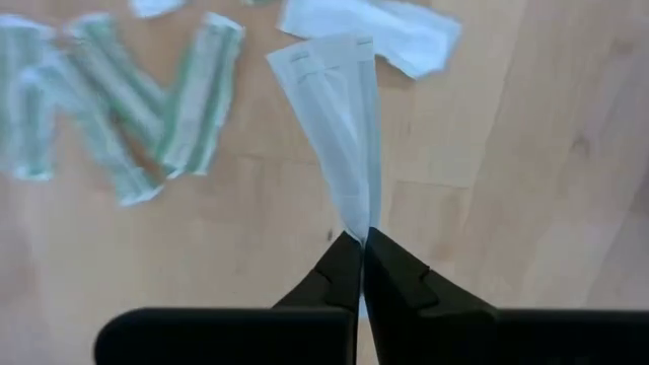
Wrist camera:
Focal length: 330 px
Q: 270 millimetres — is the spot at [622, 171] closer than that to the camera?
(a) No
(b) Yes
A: (b) Yes
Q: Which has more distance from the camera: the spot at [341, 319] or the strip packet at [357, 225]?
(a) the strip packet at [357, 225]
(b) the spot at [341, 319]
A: (a) the strip packet at [357, 225]
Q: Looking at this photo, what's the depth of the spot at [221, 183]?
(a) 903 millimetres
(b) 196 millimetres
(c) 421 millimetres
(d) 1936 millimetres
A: (b) 196 millimetres
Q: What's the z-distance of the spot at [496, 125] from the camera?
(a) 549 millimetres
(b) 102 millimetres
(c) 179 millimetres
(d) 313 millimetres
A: (c) 179 millimetres
